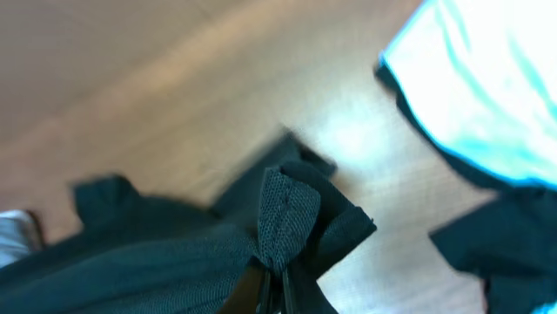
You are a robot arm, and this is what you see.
Operator: Is point (84,35) more in the foreground than point (99,198)? Answer yes or no.
Robot: yes
Operator: the depth at point (125,115), in mm? A rough figure will do. Write numbers in words.
Robot: five hundred sixty-eight millimetres
Operator: Okay, point (443,118) versus point (67,101): which one's closer to the camera?
Robot: point (443,118)
Operator: Is point (181,87) nearer than 1000 millimetres to the camera or not? Answer yes or no.
Robot: yes
Operator: How much distance separates the camera from point (535,191), in mm? A rough figure will do. Write numbers in words.
Robot: three hundred thirty-two millimetres
Operator: Please determine how far apart point (125,115) and point (535,191) are. Measure in mm. A rough figure will do. Write numbers in words.
Robot: six hundred sixty-seven millimetres
